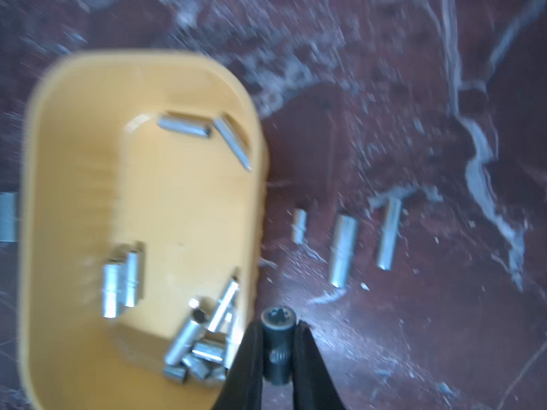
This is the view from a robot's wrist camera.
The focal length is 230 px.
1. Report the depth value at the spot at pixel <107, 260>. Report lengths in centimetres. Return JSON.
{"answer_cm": 21.6}
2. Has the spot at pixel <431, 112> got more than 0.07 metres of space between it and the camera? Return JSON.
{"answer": true}
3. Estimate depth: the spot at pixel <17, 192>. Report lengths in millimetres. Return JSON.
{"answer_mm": 254}
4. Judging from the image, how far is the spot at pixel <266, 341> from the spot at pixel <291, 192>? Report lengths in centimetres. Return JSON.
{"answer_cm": 12.0}
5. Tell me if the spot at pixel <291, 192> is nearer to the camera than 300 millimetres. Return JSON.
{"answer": true}
